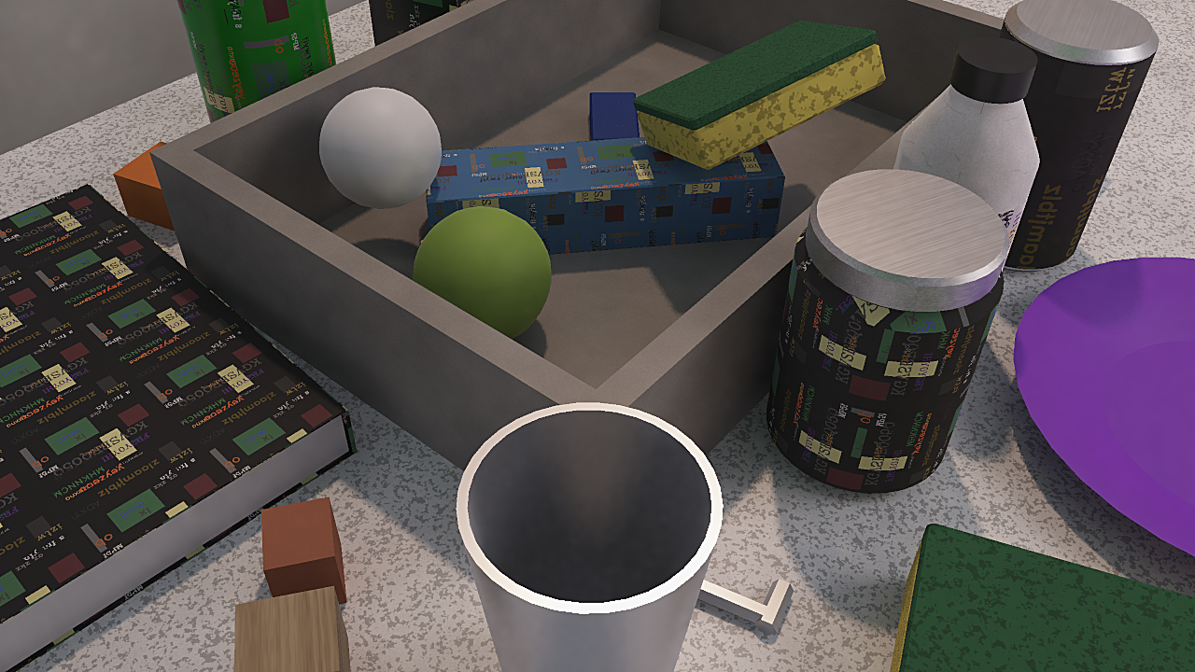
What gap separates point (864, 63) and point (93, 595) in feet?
1.297

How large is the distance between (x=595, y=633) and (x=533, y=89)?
1.437 feet

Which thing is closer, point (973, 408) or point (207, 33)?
point (973, 408)

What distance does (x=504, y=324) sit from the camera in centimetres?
44.8

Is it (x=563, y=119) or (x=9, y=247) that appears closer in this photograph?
(x=9, y=247)

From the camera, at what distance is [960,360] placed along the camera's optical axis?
0.371 metres

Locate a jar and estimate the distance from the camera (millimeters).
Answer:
(883, 328), 356 millimeters

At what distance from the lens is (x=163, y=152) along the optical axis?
0.463m

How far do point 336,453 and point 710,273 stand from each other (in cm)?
20.4

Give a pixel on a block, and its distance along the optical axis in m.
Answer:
(612, 116), 0.602 m

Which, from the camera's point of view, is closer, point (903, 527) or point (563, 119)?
point (903, 527)

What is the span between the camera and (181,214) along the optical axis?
1.563 ft

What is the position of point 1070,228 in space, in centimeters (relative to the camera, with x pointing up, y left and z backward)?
(5.3, -23.1, -50.8)

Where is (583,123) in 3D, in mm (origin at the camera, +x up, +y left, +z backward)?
(127, 8, -623)

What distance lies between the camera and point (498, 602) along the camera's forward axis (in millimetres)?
271

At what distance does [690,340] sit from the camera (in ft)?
1.233

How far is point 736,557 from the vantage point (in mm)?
397

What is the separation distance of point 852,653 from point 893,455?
0.077 m

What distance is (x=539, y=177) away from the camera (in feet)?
1.681
